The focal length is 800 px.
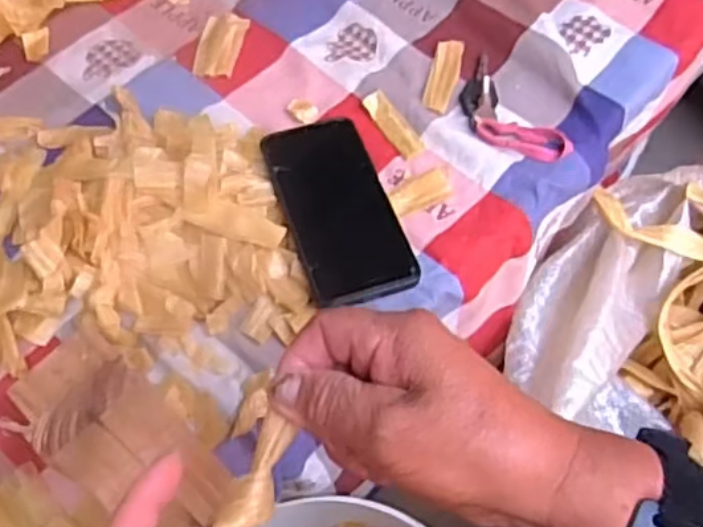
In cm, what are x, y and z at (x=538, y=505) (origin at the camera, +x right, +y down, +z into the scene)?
(7.1, 9.2, 30.7)

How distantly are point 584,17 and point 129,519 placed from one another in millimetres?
550

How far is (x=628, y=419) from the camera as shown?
66.9 centimetres

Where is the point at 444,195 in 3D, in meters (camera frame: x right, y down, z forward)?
(0.070, -0.052, 0.607)

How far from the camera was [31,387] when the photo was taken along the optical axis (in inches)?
20.67

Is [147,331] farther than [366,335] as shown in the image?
Yes

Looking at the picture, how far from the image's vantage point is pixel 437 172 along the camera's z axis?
61.6 centimetres

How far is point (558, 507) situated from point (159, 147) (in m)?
0.43

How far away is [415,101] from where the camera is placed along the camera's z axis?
0.65 m

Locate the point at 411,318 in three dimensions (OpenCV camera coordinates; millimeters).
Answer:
(25, 23, 340)

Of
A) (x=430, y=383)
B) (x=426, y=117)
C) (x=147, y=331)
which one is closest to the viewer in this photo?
(x=430, y=383)

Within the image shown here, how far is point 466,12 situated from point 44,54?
0.37 m

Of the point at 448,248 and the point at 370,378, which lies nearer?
the point at 370,378

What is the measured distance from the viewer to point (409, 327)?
33.5 centimetres

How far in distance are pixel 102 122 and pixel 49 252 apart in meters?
0.15

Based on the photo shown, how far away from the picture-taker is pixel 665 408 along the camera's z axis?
2.292 ft

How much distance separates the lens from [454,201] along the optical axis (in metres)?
0.60

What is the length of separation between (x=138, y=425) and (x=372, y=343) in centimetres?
20.1

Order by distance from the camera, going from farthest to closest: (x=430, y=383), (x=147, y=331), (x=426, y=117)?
(x=426, y=117) > (x=147, y=331) > (x=430, y=383)

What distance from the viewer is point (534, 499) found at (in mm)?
306

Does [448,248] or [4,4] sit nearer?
[448,248]

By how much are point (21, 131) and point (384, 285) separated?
32.8 cm

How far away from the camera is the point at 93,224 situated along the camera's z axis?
57.3cm
